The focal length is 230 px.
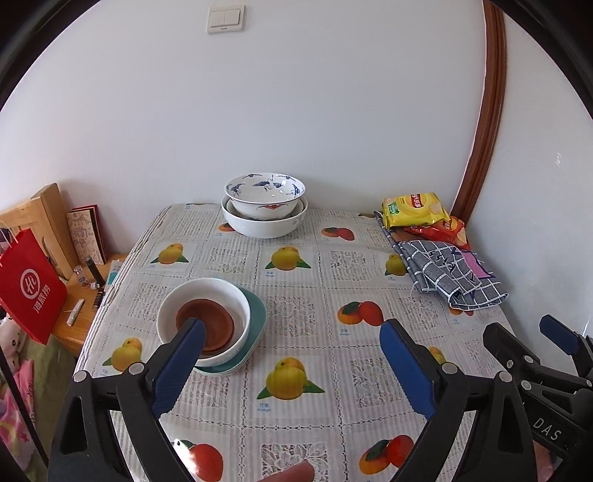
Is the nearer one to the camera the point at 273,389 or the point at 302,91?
the point at 273,389

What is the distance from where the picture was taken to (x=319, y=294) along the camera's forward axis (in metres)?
0.40

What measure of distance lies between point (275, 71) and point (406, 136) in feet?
1.31

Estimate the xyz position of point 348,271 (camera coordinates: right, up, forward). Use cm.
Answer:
(11.4, -2.6, 45.3)

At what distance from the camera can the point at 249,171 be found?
57.1 cm

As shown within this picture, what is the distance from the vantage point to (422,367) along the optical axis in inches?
2.78

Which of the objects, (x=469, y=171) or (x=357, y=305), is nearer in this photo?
(x=357, y=305)

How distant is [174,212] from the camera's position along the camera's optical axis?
0.56m

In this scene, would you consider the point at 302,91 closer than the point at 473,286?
No

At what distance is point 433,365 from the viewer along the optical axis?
0.230ft

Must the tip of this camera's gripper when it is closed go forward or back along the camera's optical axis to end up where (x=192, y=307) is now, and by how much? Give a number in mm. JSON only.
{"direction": "forward", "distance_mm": 137}

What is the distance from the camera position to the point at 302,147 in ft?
1.78

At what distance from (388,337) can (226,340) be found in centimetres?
20.8

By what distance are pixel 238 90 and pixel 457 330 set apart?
2.371 ft

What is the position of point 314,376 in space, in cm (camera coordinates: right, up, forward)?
(2.9, -16.3, 28.4)

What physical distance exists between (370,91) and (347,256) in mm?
436

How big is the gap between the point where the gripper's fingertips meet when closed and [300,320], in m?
0.23

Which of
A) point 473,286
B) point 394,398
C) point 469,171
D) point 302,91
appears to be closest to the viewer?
point 394,398

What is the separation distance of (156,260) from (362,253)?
45.1 cm

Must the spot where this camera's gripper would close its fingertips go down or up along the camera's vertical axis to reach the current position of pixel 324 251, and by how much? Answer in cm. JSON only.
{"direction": "up", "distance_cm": 5.0}

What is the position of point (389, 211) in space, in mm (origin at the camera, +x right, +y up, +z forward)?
(254, 124, 553)

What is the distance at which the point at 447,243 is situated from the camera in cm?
52.3

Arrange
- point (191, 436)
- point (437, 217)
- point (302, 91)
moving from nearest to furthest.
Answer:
point (191, 436) < point (302, 91) < point (437, 217)

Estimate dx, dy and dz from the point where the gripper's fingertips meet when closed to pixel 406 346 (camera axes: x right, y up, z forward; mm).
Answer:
(50, -4, -44)

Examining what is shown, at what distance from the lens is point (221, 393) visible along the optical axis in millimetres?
249

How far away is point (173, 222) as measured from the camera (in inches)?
20.82

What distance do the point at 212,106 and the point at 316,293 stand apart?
506 mm
